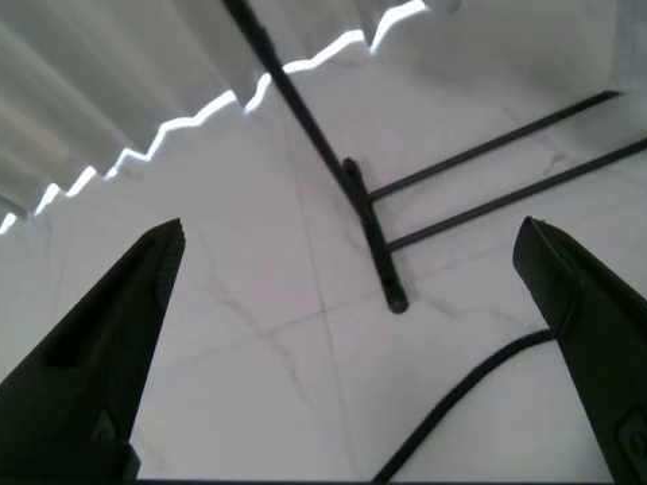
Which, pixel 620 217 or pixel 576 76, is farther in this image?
pixel 576 76

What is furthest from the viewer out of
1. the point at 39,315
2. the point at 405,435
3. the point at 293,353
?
the point at 39,315

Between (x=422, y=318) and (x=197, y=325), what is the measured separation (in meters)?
0.53

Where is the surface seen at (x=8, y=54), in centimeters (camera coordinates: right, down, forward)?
(-82.7, -49.5, 112.4)

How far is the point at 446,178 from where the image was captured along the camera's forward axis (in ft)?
3.19

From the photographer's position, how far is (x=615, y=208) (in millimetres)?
810

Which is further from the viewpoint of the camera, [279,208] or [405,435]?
[279,208]

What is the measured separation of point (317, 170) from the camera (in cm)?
112.8

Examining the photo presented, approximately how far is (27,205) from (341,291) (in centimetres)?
123.1

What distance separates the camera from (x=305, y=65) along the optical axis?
1337 mm

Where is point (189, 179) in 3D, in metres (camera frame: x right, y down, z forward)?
(-0.400, -0.187, 1.299)

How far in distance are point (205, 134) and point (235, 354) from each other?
2.418 feet

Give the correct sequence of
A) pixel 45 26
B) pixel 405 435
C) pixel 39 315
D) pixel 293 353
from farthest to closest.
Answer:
pixel 39 315 > pixel 45 26 > pixel 293 353 > pixel 405 435

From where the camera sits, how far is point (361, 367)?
2.769ft

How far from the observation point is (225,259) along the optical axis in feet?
3.62

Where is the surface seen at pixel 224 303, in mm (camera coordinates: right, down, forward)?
(-237, 147, 1042)

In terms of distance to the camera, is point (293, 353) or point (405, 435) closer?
point (405, 435)

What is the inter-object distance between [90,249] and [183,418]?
2.197 feet

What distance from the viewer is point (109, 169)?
4.747 ft

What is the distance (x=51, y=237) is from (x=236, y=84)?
800 mm

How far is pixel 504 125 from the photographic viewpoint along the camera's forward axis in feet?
3.23

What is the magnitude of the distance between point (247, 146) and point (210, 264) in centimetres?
37.9

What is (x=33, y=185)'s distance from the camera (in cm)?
145.2
